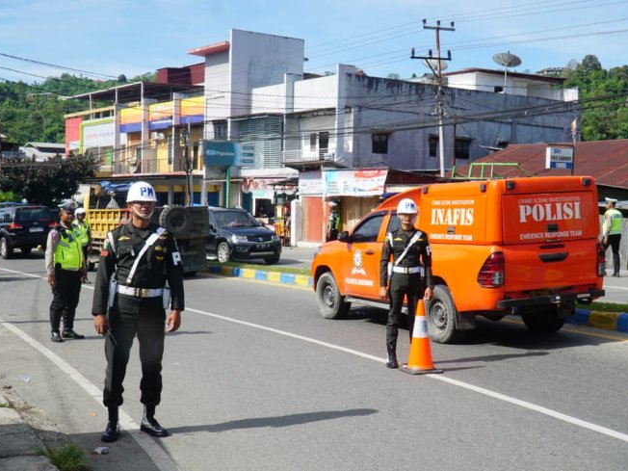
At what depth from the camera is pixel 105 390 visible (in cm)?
611

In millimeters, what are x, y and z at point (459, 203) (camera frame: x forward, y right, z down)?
(10273, 1870, -408)

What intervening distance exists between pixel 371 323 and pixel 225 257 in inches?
483

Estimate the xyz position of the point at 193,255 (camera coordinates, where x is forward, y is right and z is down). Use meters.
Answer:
(19.73, -2.99, 0.50)

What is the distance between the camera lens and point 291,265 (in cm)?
2515

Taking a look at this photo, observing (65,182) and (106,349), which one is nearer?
(106,349)

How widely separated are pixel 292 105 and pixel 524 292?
123 feet

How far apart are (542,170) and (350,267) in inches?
950

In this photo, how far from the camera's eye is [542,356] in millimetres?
9400

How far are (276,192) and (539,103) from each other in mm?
18940

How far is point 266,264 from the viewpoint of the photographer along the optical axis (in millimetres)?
24906

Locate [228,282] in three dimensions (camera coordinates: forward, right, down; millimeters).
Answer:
(19305, -2061, 1141)

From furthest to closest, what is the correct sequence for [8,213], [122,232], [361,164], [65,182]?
[65,182]
[361,164]
[8,213]
[122,232]

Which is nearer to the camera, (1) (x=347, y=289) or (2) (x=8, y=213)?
(1) (x=347, y=289)

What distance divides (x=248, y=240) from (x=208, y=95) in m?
30.4

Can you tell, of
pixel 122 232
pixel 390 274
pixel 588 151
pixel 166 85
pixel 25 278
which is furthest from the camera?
pixel 166 85

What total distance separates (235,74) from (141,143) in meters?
12.6

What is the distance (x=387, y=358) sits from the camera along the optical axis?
893 cm

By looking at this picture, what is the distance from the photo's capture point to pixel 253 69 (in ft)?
170

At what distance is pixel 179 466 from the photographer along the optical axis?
5528 millimetres

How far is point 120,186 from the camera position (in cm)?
4652

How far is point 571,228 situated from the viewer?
33.5 feet

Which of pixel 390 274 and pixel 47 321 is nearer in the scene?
pixel 390 274
